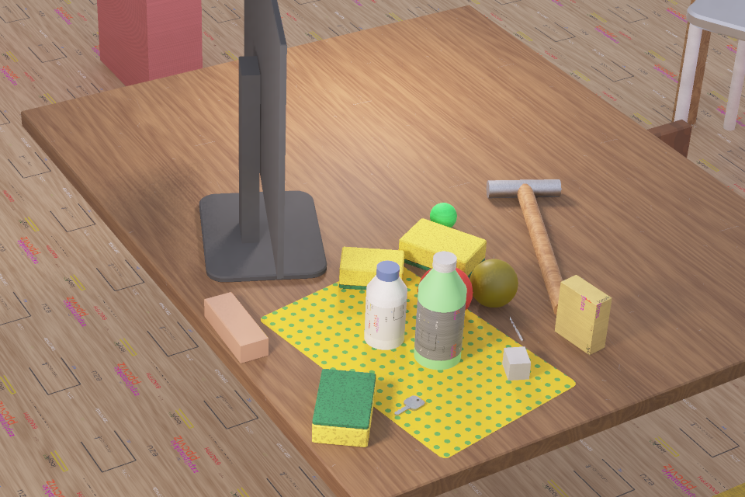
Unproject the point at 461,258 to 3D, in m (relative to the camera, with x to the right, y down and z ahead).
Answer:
(0.124, 0.015, 2.367)

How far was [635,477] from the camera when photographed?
3031mm

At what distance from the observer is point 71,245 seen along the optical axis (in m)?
3.566

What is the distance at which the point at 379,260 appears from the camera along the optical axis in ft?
7.741

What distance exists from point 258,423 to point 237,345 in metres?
0.931

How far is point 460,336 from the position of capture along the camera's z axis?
7.233ft

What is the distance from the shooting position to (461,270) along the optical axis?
7.538ft

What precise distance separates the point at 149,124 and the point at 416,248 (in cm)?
56.2

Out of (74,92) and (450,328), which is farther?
(74,92)

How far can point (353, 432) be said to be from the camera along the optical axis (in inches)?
81.40

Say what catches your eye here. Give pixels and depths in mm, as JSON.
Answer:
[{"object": "ball", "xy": [493, 283], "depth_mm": 2294}, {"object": "bottle", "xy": [386, 307], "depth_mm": 2208}]

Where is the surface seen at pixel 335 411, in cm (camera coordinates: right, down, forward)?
(-4.5, 19.9, 208.2)

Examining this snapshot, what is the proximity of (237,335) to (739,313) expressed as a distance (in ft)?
2.294

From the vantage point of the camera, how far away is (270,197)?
222.1 cm

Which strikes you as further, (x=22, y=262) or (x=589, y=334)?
(x=22, y=262)

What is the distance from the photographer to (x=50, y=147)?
264.8cm

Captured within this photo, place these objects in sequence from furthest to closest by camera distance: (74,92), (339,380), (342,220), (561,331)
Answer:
(74,92)
(342,220)
(561,331)
(339,380)

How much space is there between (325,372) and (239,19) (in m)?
2.468
